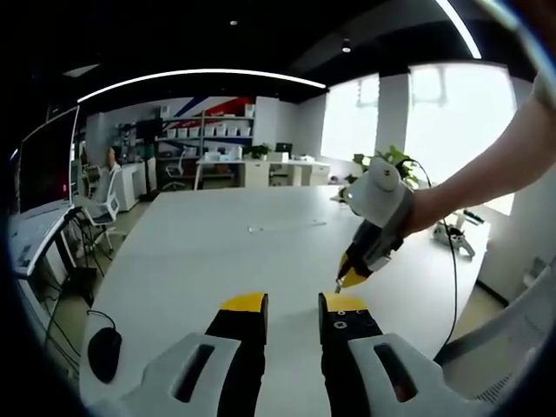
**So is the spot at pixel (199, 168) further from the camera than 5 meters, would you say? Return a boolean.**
false

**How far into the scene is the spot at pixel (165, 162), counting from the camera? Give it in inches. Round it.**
around 161 inches

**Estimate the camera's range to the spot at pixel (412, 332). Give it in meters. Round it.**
around 0.24 meters

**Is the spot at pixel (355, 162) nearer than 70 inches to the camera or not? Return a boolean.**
true

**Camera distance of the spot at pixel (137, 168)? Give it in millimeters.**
around 2714 millimeters

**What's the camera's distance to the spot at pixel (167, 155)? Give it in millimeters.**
around 4272 millimeters

